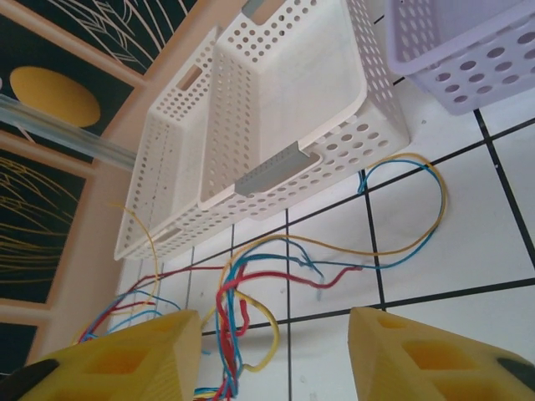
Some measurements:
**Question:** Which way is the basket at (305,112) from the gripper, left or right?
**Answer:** right

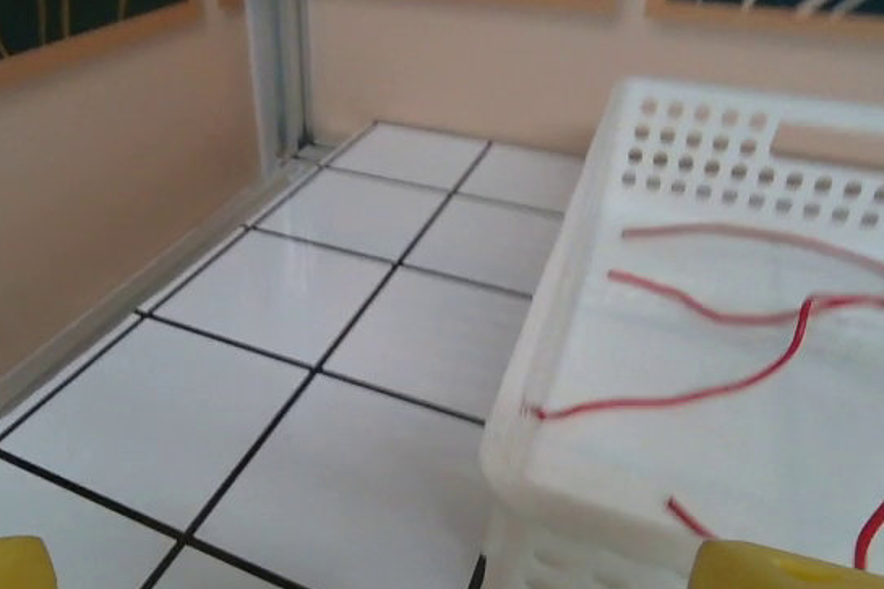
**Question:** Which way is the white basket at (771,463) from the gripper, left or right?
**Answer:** right

